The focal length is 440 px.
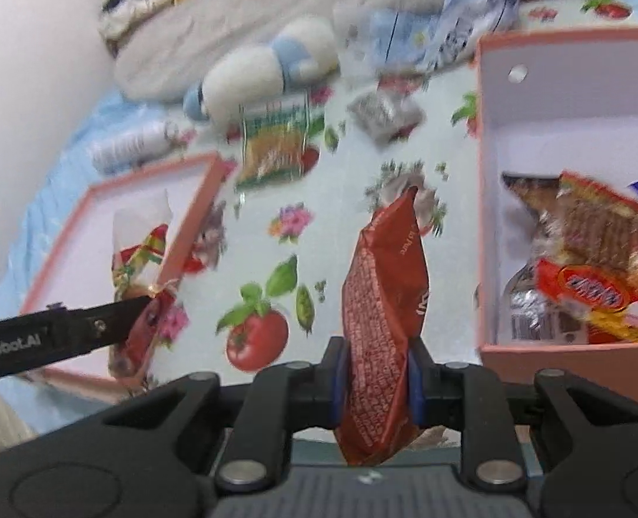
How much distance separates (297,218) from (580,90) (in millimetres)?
346

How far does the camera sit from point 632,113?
0.375m

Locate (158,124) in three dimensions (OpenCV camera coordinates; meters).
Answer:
(-0.287, -0.230, 0.705)

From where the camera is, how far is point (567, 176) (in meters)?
0.312

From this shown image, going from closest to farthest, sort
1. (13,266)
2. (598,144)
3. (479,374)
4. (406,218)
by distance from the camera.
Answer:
1. (479,374)
2. (406,218)
3. (598,144)
4. (13,266)

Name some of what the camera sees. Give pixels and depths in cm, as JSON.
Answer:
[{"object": "red-brown snack bag", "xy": [379, 301], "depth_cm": 13.3}]

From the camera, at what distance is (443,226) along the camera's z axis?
0.404 metres

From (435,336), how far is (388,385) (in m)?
0.237

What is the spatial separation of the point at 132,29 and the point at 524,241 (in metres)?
1.964

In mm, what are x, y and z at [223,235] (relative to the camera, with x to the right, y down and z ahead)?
(-117, -28, 526)

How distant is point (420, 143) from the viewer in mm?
486

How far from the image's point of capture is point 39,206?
2.775 ft

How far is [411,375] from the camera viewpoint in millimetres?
109

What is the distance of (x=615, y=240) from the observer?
0.273 m

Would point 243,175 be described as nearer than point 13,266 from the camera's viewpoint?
Yes

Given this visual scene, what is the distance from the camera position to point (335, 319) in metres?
0.390

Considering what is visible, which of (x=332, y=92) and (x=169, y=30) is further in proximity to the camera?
(x=169, y=30)

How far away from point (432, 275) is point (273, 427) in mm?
323
